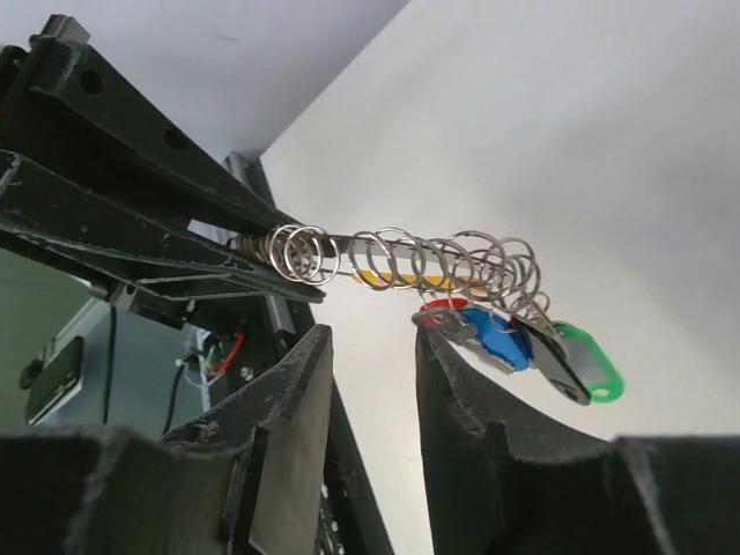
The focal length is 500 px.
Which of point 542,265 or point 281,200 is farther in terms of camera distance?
point 281,200

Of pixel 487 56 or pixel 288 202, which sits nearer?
pixel 487 56

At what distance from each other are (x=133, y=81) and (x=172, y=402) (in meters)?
0.42

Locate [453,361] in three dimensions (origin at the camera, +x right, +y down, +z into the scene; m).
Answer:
(0.019, 0.019, 0.110)

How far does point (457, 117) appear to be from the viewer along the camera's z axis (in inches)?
19.13

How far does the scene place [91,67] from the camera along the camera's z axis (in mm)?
158

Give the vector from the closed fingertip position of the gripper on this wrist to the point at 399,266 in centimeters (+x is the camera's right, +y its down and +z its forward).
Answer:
(1.0, -2.1, 3.2)

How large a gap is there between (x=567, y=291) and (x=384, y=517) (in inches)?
8.22

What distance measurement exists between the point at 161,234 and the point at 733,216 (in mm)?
318

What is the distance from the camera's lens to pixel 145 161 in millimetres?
177

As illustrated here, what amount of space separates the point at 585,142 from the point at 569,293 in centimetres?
12.6

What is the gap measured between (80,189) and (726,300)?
1.064 ft

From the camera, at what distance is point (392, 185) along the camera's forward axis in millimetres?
504

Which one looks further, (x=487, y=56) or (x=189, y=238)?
(x=487, y=56)

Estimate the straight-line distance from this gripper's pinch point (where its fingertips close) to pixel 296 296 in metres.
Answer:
0.07

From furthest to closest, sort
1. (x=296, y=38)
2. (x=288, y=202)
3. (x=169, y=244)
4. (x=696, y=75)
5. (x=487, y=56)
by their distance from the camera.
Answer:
(x=296, y=38), (x=288, y=202), (x=487, y=56), (x=696, y=75), (x=169, y=244)

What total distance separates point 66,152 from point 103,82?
0.03m

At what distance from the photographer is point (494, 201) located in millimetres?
414

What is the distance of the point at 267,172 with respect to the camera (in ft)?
2.22

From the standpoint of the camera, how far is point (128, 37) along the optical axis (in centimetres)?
61.6

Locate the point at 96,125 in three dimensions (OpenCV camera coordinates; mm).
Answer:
(-89, -49, 162)

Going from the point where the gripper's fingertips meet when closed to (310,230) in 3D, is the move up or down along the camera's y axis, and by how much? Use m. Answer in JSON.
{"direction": "up", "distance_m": 0.036}

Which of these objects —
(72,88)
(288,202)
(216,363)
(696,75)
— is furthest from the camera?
(288,202)

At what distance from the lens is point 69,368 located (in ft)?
2.56

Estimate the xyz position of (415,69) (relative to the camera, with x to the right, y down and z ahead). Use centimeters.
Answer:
(5.2, -23.5, 56.1)

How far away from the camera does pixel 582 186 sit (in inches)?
14.48

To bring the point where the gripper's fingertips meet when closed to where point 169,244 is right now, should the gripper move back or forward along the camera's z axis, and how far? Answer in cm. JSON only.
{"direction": "forward", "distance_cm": 3.2}
